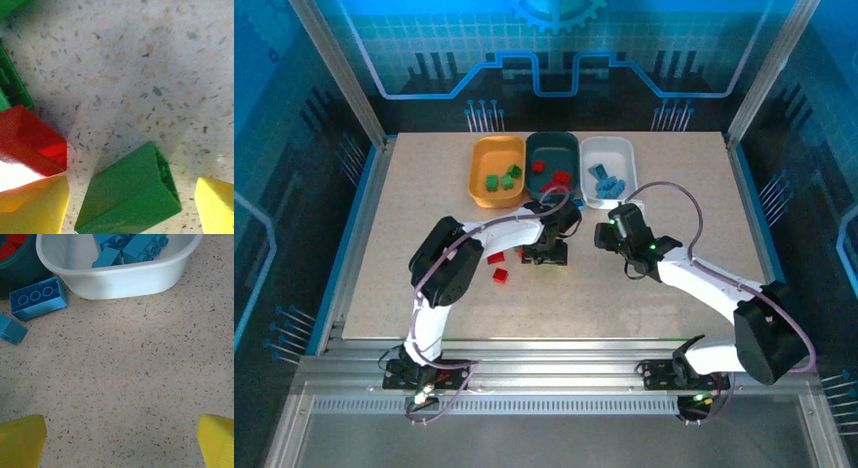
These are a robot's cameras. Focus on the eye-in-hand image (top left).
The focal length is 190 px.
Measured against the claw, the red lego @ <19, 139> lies left.
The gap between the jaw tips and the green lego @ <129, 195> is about 2.7 cm.
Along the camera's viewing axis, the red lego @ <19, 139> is 6.2 cm out.
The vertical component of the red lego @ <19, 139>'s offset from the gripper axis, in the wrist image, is 3.8 cm up.
